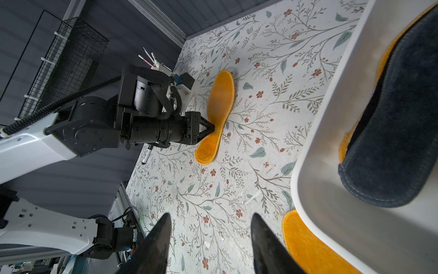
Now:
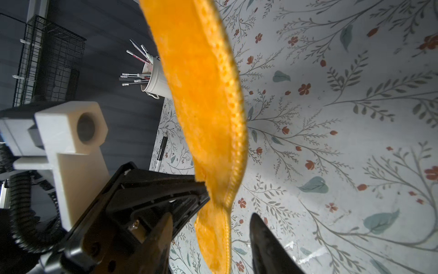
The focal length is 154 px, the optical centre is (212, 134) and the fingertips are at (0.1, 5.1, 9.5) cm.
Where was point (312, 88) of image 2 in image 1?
[263, 94]
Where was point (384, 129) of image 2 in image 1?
[294, 117]
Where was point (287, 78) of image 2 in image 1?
[251, 87]
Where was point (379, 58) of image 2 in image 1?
[296, 78]
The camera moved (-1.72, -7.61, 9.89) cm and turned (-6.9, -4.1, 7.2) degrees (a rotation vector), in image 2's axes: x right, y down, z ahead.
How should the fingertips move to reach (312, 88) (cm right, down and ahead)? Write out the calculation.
In image 1: (263, 94)
Lens distortion: small
Without the rotation = (263, 94) rotated by (6.9, 4.1, -7.2) degrees = (271, 65)
Disparity in x = 271 - 312 = -41 px
Pixels from centre = 271 - 212 = 59 px
Depth = (focal length * move right - pixels from centre * move ahead) / disparity = (154 * (-1.72) - 59 * 9.89) / (-41) = (-264.88 - 583.51) / (-41) = -848.39 / (-41) = 20.7 cm
Right of the camera ~ 13.5 cm
Down from the camera ~ -5.8 cm
Offset = (right, down, depth) - fingertips = (13.5, -5.8, 20.7) - (0.1, 5.1, 9.5) = (13.4, -10.9, 11.2) cm
Would closing now pinch that exact spot? no
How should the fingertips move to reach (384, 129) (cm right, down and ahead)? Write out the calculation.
In image 1: (294, 117)
Lens distortion: small
Without the rotation = (294, 117) rotated by (6.9, 4.1, -7.2) degrees = (307, 85)
Disparity in x = 307 - 384 = -77 px
Pixels from centre = 307 - 212 = 95 px
Depth = (focal length * move right - pixels from centre * move ahead) / disparity = (154 * (-1.72) - 95 * 9.89) / (-77) = (-264.88 - 939.55) / (-77) = -1204.43 / (-77) = 15.6 cm
Right of the camera = (x - centre x) * depth / focal length = (384 - 212) * 15.6 / 154 = 17.4 cm
Down from the camera = (y - centre y) * depth / focal length = (129 - 134) * 15.6 / 154 = -0.5 cm
Offset = (right, down, depth) - fingertips = (17.4, -0.5, 15.6) - (0.1, 5.1, 9.5) = (17.3, -5.6, 6.1) cm
Would closing now pinch that exact spot? no
